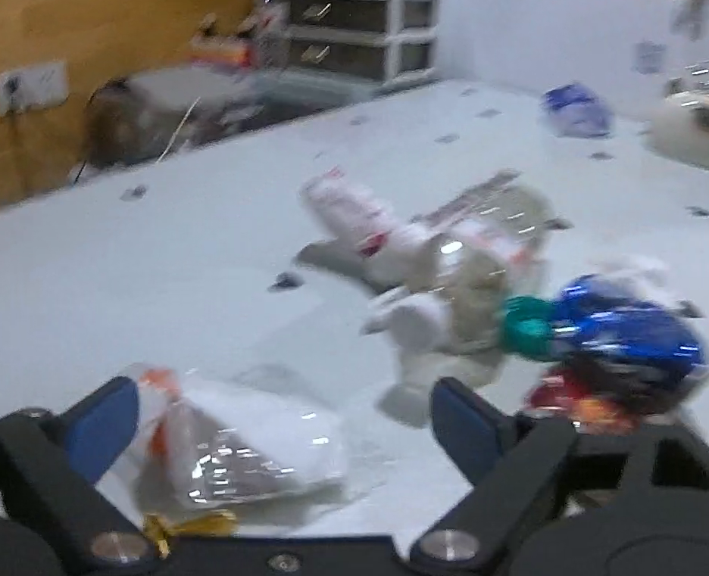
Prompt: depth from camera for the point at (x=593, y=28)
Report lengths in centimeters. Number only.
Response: 94.6

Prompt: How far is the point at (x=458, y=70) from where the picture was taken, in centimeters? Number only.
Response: 117.2

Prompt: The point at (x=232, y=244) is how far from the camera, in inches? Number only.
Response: 19.2

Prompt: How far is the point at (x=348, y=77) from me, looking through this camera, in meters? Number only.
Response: 1.091

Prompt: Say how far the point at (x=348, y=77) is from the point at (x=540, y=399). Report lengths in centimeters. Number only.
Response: 94.5

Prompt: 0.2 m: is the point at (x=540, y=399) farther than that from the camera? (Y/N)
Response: Y

